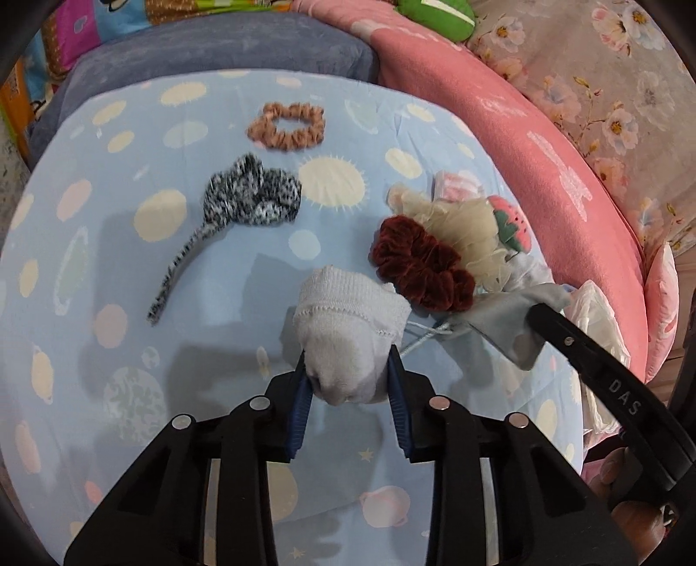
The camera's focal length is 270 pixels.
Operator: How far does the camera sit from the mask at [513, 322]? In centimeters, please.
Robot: 15.6
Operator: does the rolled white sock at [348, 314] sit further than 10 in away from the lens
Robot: No.
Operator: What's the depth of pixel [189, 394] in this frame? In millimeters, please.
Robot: 131
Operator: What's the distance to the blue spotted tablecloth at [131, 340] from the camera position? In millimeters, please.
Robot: 127
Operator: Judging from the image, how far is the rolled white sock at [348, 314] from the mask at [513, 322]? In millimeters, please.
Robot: 125
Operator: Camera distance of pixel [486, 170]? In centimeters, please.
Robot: 33.9
